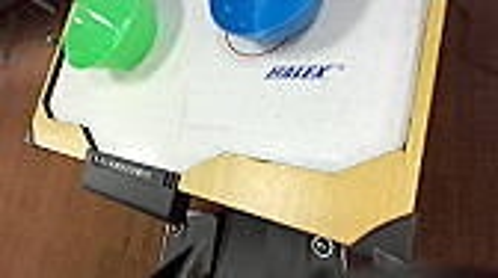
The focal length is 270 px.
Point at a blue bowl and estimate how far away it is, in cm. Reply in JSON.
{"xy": [265, 22], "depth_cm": 36.2}
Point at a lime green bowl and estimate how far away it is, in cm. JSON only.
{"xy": [111, 34], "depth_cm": 55.7}
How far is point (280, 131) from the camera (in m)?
0.318
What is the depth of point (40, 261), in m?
1.974
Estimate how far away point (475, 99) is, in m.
0.860
